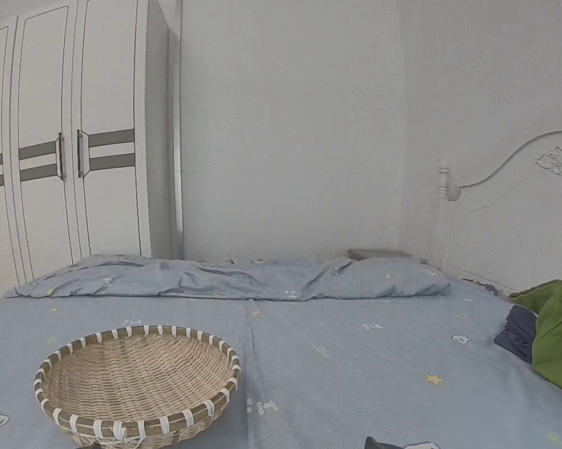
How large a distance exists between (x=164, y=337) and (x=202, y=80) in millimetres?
1828

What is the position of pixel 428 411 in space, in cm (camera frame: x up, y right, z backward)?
(-26.6, 24.0, -35.9)

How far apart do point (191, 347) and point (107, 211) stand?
1.145m

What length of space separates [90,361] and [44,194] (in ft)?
4.289

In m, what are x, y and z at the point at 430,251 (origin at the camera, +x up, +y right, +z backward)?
(-0.122, 0.869, -1.615)

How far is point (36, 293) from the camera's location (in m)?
0.775

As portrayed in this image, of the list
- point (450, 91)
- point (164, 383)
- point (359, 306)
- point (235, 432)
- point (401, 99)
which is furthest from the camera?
point (401, 99)

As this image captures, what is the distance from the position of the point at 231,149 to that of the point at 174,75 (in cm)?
61.5

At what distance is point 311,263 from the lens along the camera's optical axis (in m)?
1.102

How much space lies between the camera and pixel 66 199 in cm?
124.5

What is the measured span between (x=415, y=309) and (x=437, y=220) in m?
0.972

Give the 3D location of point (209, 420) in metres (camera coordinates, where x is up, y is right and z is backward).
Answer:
(-0.207, -0.073, -0.252)

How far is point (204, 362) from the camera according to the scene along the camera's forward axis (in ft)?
1.339

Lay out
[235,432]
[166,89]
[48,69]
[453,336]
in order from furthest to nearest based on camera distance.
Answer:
[166,89]
[48,69]
[453,336]
[235,432]

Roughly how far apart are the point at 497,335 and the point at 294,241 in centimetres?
142.8

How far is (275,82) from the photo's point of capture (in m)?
1.913

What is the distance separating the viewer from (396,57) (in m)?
2.012

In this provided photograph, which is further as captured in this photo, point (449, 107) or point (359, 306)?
point (449, 107)

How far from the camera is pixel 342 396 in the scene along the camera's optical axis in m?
0.393

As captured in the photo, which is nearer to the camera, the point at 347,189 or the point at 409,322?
the point at 409,322

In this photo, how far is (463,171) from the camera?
4.570 feet

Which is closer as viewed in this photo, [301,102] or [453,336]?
[453,336]

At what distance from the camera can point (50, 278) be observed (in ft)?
2.946
